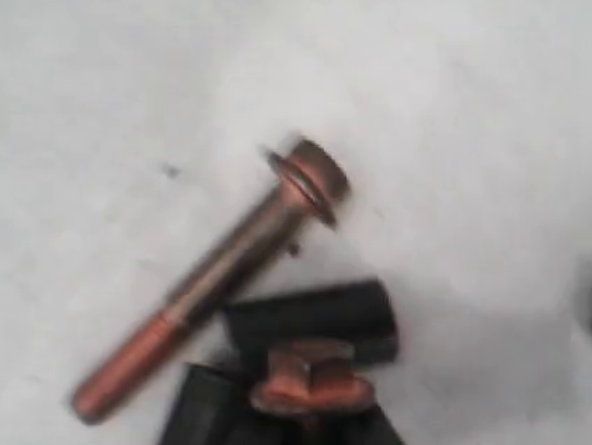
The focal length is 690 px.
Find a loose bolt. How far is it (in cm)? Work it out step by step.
Location: (220, 278)
Edges: (133, 394), (327, 154)
Apparent size = sqrt((327 - 133)**2 + (394 - 154)**2) = 309 px
True size ~ 6.2 cm
Distance from the camera = focal length * true size / apparent size = 690 * 6.2 / 309 = 13.8 cm
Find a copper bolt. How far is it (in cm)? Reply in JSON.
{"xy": [310, 383], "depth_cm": 10.9}
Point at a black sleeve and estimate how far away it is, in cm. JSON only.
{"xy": [313, 320], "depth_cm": 13.3}
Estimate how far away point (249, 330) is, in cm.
13.2
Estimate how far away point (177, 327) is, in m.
0.135
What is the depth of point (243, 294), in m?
0.147
